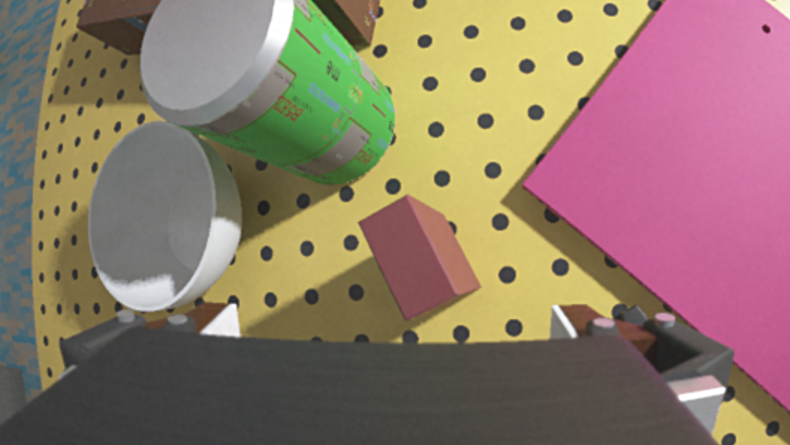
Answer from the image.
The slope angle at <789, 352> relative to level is 0°.
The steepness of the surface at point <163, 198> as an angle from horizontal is 48°.
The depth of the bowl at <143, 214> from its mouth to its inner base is 4.8 centimeters.
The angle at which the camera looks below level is 72°.
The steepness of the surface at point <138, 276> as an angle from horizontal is 70°.
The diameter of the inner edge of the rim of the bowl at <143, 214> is 9.5 centimeters.
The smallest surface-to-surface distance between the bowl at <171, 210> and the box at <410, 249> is 7.8 centimeters.
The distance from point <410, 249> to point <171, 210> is 18.6 centimeters.
